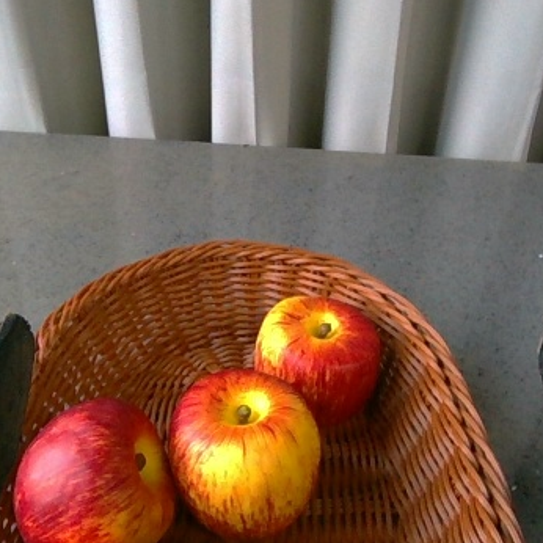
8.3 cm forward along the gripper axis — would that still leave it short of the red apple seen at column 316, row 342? Yes.
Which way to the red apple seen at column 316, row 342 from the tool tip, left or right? Right.
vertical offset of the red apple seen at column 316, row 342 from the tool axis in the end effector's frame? Down 16.2 cm.
